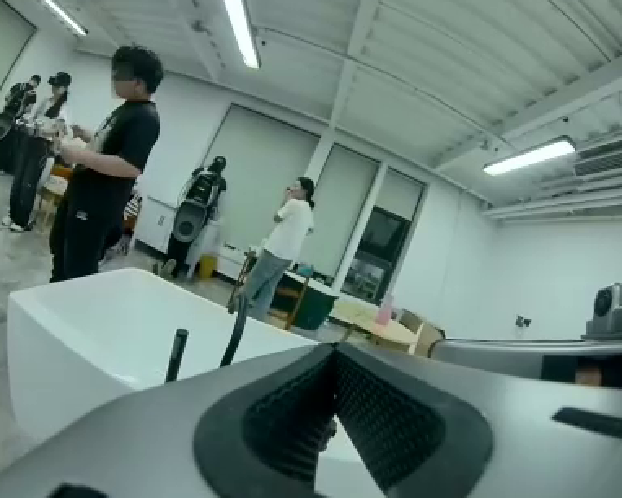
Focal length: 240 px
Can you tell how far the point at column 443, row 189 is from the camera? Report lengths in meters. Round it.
3.54m, roughly.

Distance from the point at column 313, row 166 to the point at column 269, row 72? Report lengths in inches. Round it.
I get 57in.

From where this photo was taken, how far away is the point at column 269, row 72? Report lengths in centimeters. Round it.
The point at column 269, row 72 sits about 277cm away.

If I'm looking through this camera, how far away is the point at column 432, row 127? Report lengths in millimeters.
The depth is 2571mm.

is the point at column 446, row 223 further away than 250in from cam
no

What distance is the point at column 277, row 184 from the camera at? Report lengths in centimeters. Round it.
355cm, roughly.

